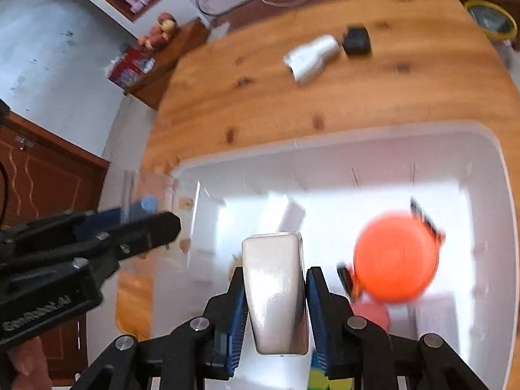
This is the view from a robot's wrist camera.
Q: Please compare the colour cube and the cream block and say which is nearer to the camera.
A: cream block
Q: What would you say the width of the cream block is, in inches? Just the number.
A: 0.9
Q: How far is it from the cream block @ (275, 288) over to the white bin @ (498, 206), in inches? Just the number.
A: 6.6
